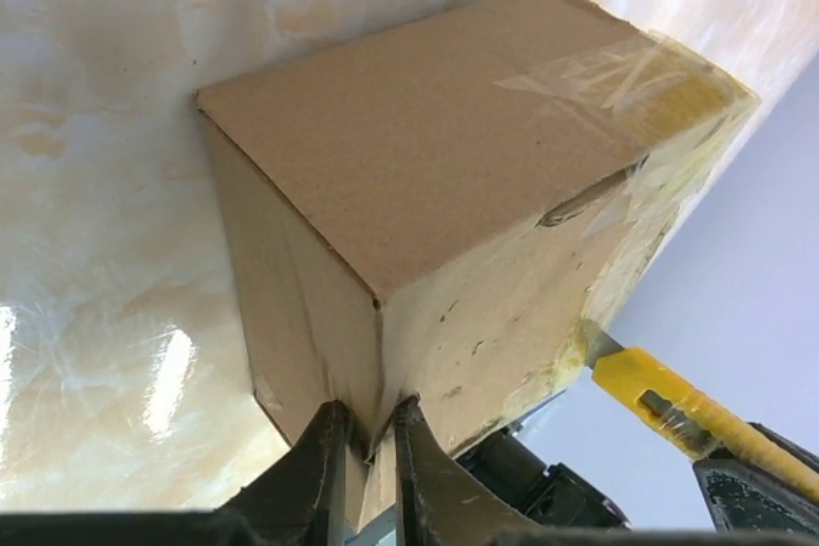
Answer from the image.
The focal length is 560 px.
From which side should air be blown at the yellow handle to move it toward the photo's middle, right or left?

Right

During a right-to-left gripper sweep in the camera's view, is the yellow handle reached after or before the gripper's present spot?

Before

